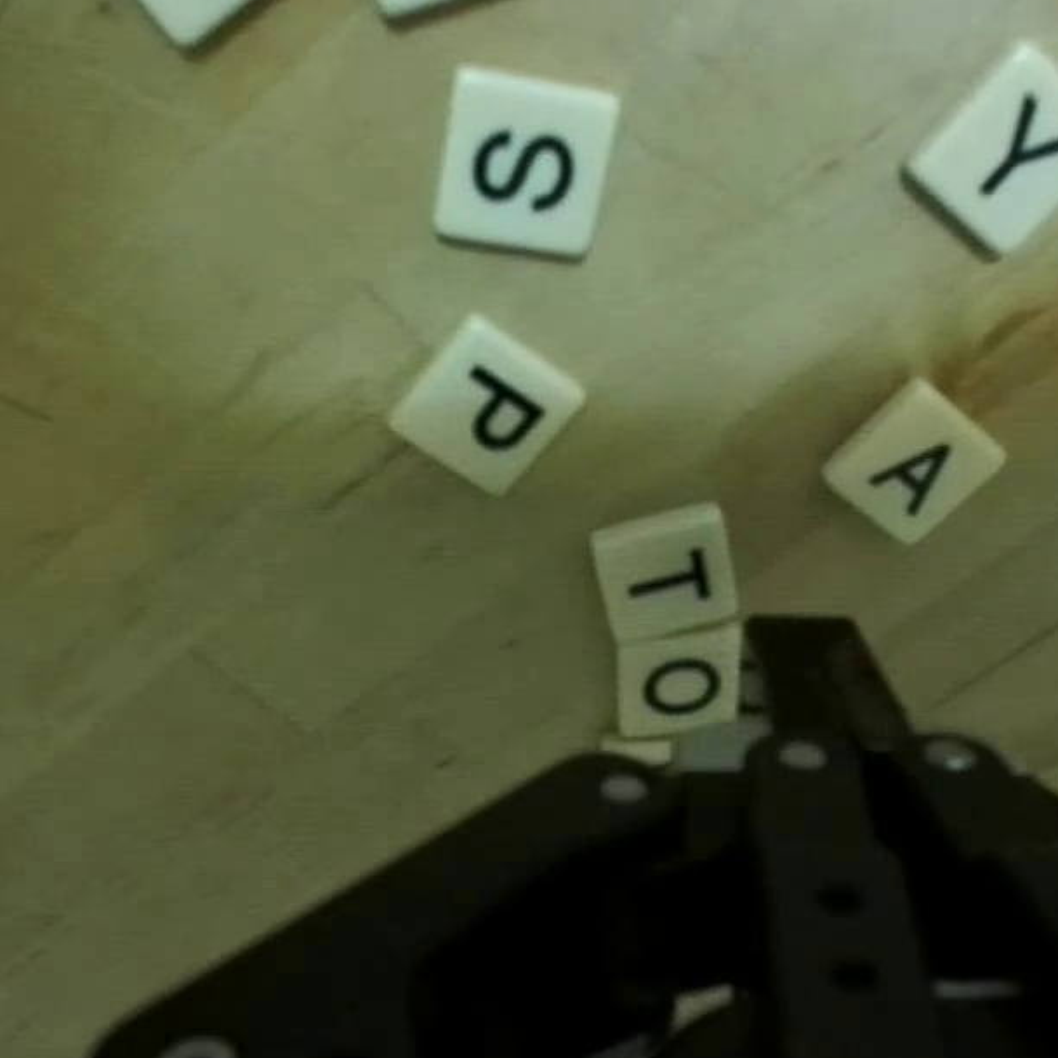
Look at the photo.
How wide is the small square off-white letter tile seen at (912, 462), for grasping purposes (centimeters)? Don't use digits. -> Two centimetres
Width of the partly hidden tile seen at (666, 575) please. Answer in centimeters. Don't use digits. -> Two centimetres
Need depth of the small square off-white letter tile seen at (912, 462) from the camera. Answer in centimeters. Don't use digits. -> Seventeen centimetres
